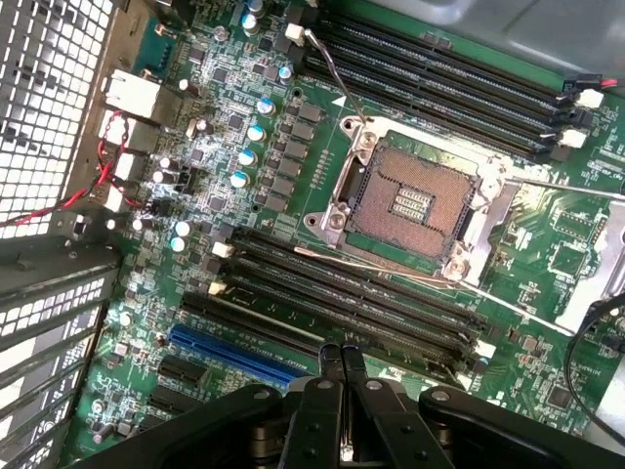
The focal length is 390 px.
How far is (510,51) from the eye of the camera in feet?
0.65

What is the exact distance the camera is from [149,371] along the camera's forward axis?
0.23 metres

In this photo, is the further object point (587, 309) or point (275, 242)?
point (275, 242)

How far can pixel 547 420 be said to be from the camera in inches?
8.64

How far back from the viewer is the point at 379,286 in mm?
211

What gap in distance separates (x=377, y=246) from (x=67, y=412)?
0.21 metres

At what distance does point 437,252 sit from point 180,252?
0.15m

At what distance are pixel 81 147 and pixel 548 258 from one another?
0.816 ft

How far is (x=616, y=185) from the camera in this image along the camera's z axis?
8.01 inches

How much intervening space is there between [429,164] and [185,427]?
173 mm

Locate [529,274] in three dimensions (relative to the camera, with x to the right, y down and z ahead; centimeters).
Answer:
(12.1, 1.9, 21.1)

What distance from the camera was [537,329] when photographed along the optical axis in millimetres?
214

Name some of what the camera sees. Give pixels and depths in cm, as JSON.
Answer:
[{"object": "empty processor socket", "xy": [415, 200], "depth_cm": 21.1}]

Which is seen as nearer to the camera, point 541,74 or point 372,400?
point 372,400

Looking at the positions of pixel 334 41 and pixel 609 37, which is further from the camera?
pixel 334 41

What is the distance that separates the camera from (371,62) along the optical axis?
20.3 cm

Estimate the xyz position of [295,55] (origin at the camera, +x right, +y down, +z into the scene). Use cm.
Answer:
(-0.8, -9.1, 18.9)

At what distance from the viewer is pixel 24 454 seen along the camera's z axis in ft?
0.66
